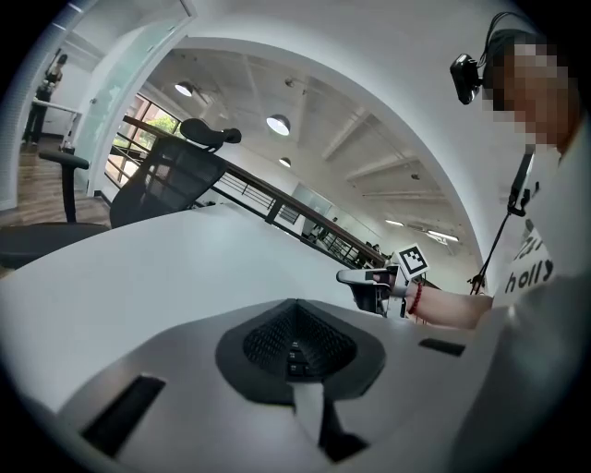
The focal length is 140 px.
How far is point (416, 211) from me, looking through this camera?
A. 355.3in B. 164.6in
B. 164.6in
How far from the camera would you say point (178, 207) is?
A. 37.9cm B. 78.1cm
A. 37.9cm
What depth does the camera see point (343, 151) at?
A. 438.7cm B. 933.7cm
A. 438.7cm
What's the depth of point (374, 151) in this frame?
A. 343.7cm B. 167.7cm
A. 343.7cm
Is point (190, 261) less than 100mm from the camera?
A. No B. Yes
A. No
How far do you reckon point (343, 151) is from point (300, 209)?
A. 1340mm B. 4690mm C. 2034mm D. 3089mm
B. 4690mm
